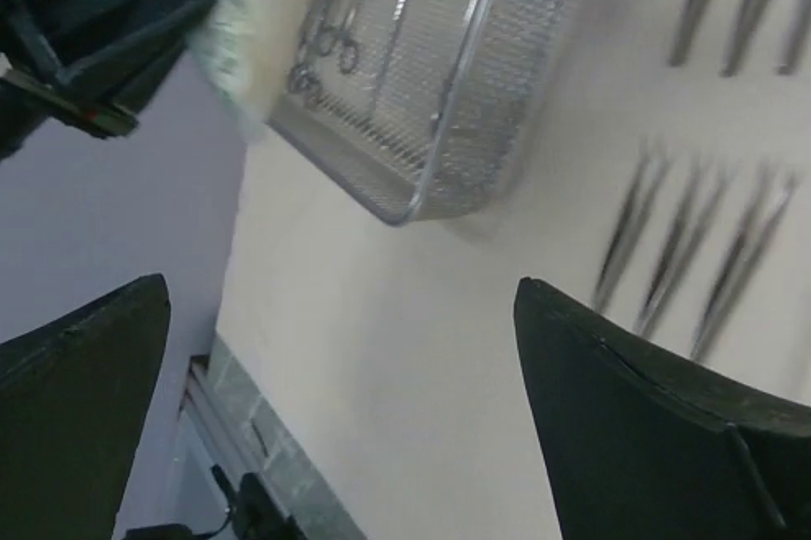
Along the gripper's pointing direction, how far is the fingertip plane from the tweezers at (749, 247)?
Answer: approx. 0.089 m
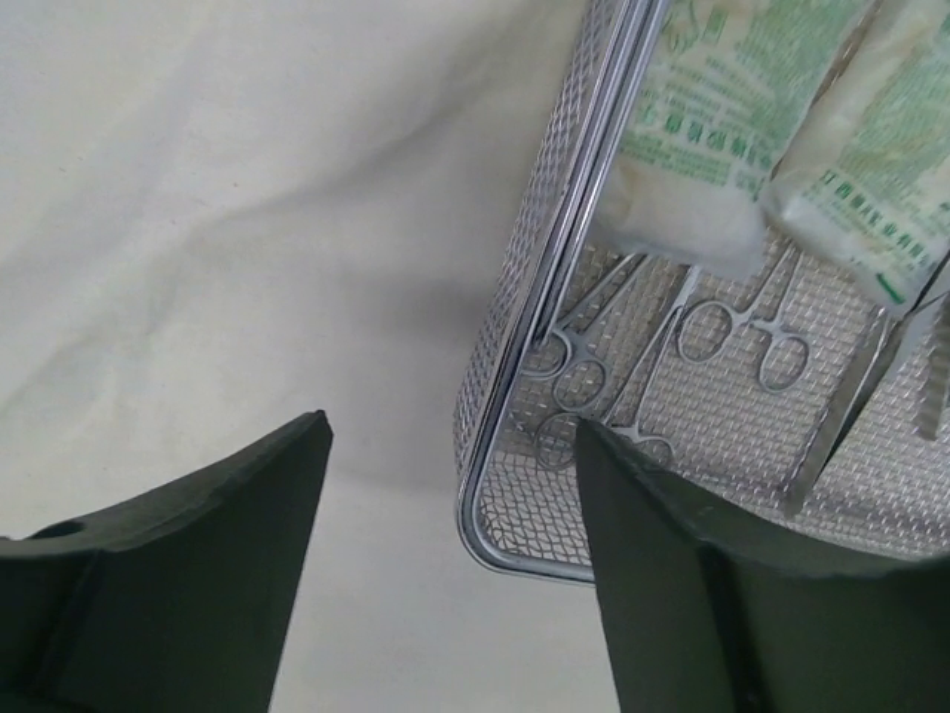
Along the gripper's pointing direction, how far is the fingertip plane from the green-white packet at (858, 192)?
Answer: approx. 0.126 m
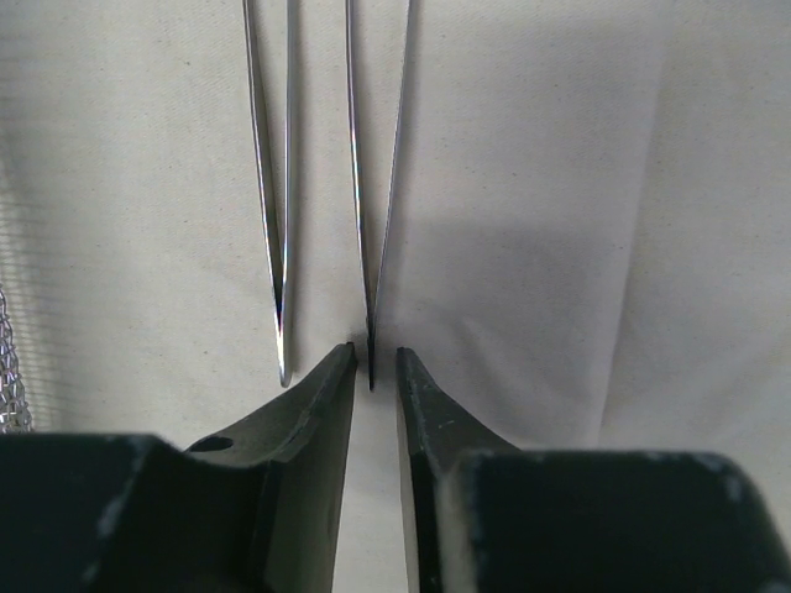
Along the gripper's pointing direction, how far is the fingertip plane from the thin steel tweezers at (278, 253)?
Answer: approx. 0.019 m
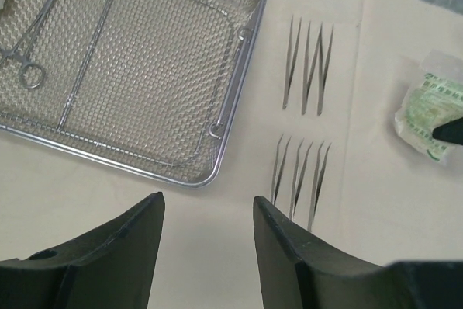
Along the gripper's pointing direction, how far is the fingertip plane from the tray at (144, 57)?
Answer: approx. 0.244 m
